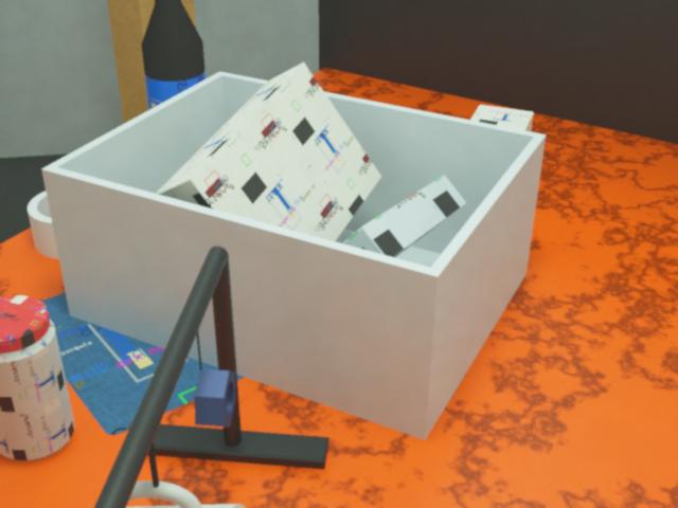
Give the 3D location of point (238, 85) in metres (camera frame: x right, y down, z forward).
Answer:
(-0.119, -0.200, 1.034)

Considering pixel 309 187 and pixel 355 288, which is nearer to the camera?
pixel 355 288

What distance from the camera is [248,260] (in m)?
0.754

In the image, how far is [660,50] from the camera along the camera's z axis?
48.82 inches

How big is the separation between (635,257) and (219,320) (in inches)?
22.12

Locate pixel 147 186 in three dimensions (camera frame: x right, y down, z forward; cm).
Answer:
(-21.1, -7.4, 96.2)

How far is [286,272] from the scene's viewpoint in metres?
0.739

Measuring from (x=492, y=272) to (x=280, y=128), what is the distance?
0.250 metres

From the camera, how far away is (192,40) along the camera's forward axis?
1070 millimetres

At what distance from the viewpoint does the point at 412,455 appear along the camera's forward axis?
74.2 centimetres

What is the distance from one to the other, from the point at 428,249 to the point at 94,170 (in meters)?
0.386

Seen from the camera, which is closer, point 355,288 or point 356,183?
point 355,288

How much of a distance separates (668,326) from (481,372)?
0.714 feet

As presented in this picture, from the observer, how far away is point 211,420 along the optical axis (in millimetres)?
600

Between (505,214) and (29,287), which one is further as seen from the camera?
(29,287)

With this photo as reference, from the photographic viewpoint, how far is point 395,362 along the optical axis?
2.396ft

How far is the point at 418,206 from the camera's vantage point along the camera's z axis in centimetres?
81.0

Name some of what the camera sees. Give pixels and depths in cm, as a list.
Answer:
- nut [214, 398]: 59.5 cm
- box [282, 162]: 85.4 cm
